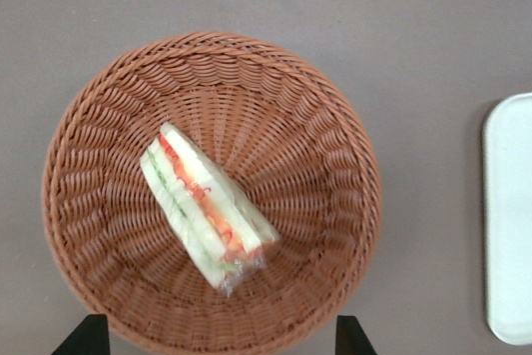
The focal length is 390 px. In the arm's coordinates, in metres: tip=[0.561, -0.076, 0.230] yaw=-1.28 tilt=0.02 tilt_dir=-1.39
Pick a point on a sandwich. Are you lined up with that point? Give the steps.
Sandwich: at (203, 202)
Spot straight below the gripper: (232, 248)
Gap right in the image ≈ -0.022 m
Gap up in the image ≈ 0.027 m
Image right, in the arm's axes = (cos(yaw), sin(yaw)) = (cos(-1.28), sin(-1.28)) = (0.287, -0.958)
Image up, in the arm's axes = (-sin(yaw), cos(yaw)) = (0.958, 0.287)
Move = gap right · image right + gap up · image up = -0.022 · (0.287, -0.958) + 0.027 · (0.958, 0.287) = (0.020, 0.029) m
Goal = tip + move = (0.561, -0.076) + (0.020, 0.029) = (0.581, -0.047) m
Distance to move = √(0.020² + 0.029²) = 0.035 m
Lined up (within 0.02 m)? 0.035 ≥ 0.02, so no
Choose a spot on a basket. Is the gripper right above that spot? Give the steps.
Basket: at (83, 223)
Spot straight below the gripper: (232, 248)
Gap right in the image ≈ -0.142 m
Gap up in the image ≈ -0.003 m
Image right, in the arm's axes = (cos(yaw), sin(yaw)) = (cos(-1.28), sin(-1.28)) = (0.287, -0.958)
Image up, in the arm's axes = (-sin(yaw), cos(yaw)) = (0.958, 0.287)
Move = gap right · image right + gap up · image up = -0.142 · (0.287, -0.958) + (-0.003) · (0.958, 0.287) = (-0.044, 0.135) m
Goal = tip + move = (0.561, -0.076) + (-0.044, 0.135) = (0.517, 0.059) m
Distance to move = √((-0.044)² + 0.135²) = 0.142 m
Lined up (within 0.02 m)? 0.142 ≥ 0.02, so no
